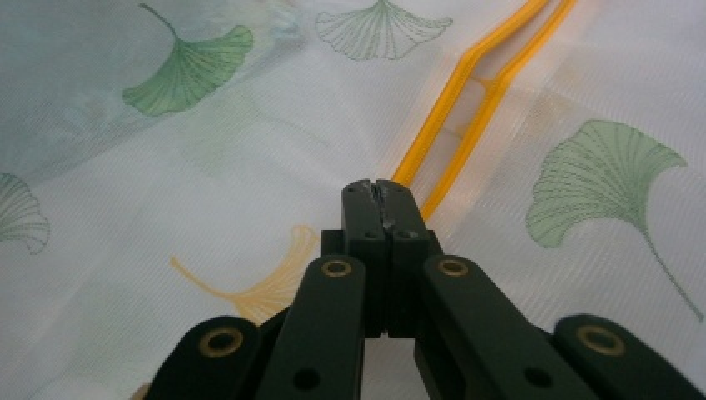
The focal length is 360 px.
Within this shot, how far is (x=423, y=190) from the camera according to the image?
0.407ft

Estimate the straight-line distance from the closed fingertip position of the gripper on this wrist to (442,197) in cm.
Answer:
2.4

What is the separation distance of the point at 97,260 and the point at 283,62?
0.11 metres

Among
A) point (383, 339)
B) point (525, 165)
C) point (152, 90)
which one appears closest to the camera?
point (383, 339)

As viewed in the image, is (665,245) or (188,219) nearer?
(665,245)

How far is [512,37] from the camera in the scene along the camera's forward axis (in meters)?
0.14

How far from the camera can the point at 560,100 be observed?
0.13 metres

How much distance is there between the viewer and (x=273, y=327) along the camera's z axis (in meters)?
0.06

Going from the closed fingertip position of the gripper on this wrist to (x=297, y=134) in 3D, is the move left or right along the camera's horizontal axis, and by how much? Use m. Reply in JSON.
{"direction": "left", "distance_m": 0.030}

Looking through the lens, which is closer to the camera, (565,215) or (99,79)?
(565,215)

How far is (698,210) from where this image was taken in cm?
10.7

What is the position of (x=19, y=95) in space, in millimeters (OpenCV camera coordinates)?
(-162, -50, 175)

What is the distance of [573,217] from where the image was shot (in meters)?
0.11

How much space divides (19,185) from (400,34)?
0.579 ft

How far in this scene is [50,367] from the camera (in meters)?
0.12

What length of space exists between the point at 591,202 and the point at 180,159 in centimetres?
14.9

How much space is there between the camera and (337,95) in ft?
0.47

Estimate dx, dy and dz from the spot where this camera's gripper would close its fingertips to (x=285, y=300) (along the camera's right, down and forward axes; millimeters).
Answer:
(-30, 26, 4)

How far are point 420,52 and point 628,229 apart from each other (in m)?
0.10

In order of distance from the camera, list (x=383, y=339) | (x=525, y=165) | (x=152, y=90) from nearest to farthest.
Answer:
1. (x=383, y=339)
2. (x=525, y=165)
3. (x=152, y=90)

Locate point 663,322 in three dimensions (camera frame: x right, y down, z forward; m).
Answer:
(0.084, 0.033, 0.097)

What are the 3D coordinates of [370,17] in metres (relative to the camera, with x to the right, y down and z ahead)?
(0.008, -0.080, 0.158)

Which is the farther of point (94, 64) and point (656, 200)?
point (94, 64)

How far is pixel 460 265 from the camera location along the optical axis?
7.3 cm

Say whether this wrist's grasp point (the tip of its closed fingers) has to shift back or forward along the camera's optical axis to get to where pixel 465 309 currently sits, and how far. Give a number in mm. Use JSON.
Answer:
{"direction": "back", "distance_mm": 51}

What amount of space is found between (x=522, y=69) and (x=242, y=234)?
0.12 m

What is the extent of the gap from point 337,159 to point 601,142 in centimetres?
9.0
